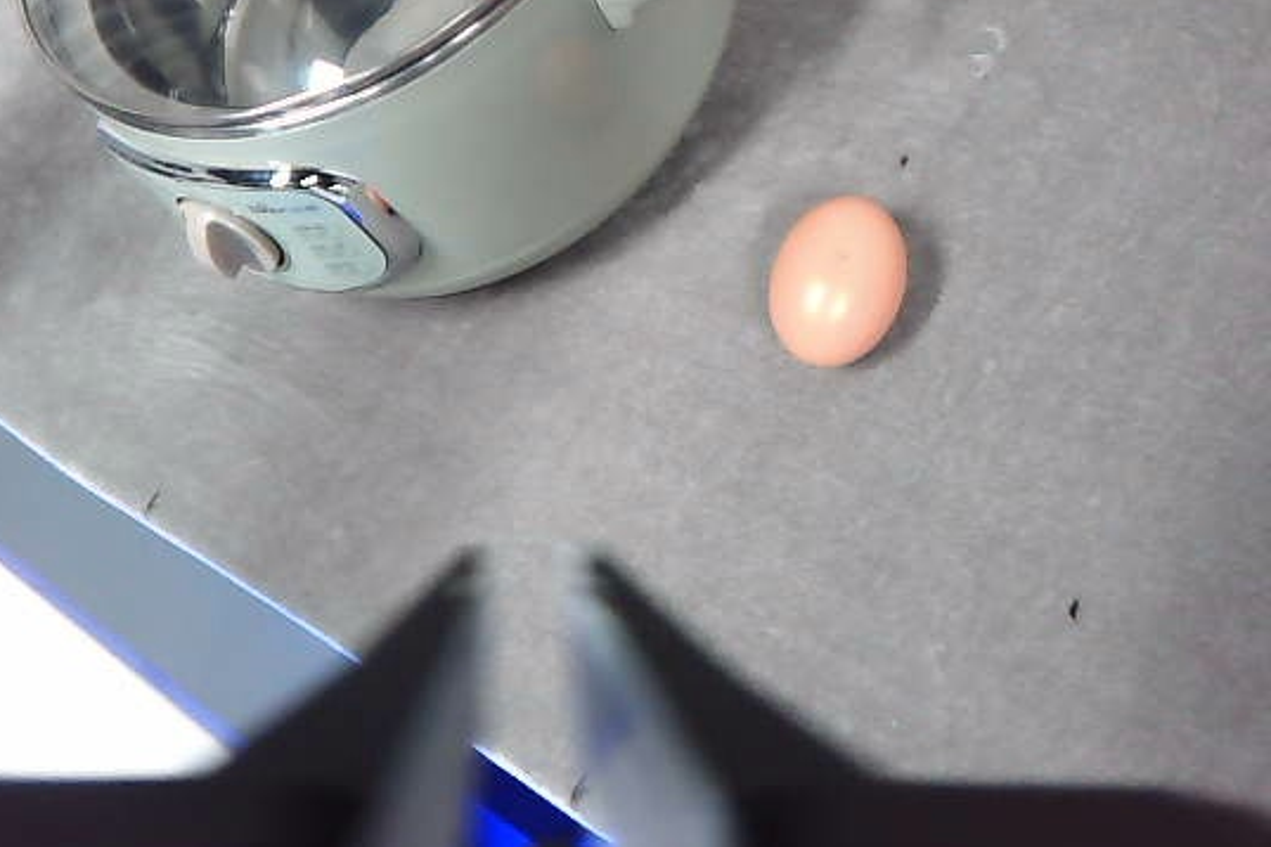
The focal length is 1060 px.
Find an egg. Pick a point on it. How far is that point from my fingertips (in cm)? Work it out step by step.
Where the fingertips would meet: at (531, 571), depth ≈ 13.4 cm
Egg: at (839, 282), depth ≈ 34.6 cm
Forward = object depth - fingertip depth = 34.6 - 13.4 = 21.2 cm
Right of the fingertips ≈ 9.9 cm
Down from the fingertips ≈ -5.3 cm
Total distance = sqrt(forward^2 + right^2 + down^2) = sqrt(21.2^2 + 9.9^2 + (-5.3)^2) = 24.0 cm
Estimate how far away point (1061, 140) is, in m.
0.372
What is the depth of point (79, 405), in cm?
48.6
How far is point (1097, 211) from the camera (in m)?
0.358
